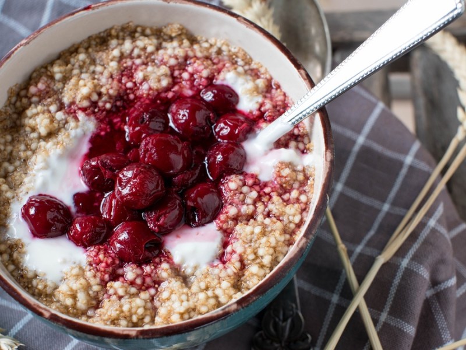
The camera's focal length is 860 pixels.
[INFO] measured distance the cherry at 134,242 to the spot at pixel 159,219 (cm): 1.4
[INFO] the cherry at 134,242 camera distance (cm): 34.0
[INFO] camera depth of the spot at pixel 124,277 (cm): 34.3
[INFO] d(the spot at pixel 227,279, the spot at pixel 273,69) (cm): 9.9
[INFO] the spot at pixel 159,219 distance to camera (cm): 34.7
